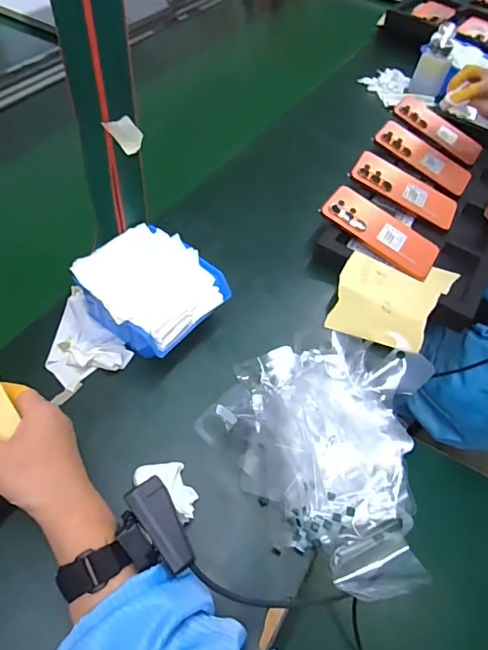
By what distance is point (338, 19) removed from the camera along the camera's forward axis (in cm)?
156.1

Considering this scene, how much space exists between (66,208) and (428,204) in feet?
2.107

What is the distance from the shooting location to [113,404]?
492 millimetres

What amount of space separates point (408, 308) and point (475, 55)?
0.723 metres

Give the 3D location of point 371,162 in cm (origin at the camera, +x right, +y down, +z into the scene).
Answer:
(20.0, -25.6, 72.7)

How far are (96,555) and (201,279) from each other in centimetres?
30.3

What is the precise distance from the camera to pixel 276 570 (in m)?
0.414

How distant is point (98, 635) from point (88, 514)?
0.078 m

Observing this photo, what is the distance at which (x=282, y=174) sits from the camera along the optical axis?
27.81 inches

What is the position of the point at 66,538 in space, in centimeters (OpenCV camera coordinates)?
(-13.0, 15.7, 33.8)

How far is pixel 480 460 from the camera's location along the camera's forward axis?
144.2cm

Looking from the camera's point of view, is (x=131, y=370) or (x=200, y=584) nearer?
(x=200, y=584)

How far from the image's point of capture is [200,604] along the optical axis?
1.081ft

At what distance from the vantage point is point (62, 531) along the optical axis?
13.34 inches

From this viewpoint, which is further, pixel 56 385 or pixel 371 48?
pixel 371 48

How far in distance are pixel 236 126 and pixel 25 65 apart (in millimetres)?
1126

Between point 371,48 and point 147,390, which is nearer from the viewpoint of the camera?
point 147,390

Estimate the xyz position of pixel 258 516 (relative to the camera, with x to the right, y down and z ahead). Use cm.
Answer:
(1.4, 18.1, 43.8)

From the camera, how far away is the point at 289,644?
588 mm

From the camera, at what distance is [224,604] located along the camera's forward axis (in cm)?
39.5

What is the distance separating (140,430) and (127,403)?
3.6 centimetres

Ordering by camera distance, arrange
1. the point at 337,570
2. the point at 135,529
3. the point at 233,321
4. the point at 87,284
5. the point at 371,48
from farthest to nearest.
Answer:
the point at 371,48
the point at 233,321
the point at 87,284
the point at 337,570
the point at 135,529

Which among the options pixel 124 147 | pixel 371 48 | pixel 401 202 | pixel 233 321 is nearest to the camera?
pixel 124 147
